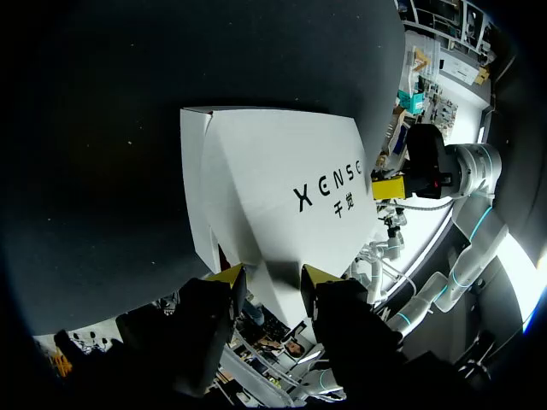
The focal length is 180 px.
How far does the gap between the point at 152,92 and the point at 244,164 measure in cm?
7.9

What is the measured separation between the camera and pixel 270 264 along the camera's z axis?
0.10 meters

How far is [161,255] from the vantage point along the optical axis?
14.3 cm

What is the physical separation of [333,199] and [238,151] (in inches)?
3.53

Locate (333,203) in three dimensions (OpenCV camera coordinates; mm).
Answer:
(48, 2, 141)

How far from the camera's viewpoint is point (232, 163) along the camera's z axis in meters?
0.08

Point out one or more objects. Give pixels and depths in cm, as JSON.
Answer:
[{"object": "lid", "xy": [282, 196], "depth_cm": 10.1}]

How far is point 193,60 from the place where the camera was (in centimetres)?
8.3

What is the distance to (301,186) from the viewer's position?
112 millimetres

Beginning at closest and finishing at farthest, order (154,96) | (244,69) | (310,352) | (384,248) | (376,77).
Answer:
1. (154,96)
2. (244,69)
3. (376,77)
4. (384,248)
5. (310,352)

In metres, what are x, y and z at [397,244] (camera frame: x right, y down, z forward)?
(0.949, 0.341, 1.144)

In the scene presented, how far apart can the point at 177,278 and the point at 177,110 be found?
0.570 feet

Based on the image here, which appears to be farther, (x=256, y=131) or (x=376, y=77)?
(x=376, y=77)

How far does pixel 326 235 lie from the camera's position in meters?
0.14

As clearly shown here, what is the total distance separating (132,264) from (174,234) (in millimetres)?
55

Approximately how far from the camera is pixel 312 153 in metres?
0.12

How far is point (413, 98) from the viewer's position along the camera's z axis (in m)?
0.95

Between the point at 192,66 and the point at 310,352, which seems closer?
the point at 192,66
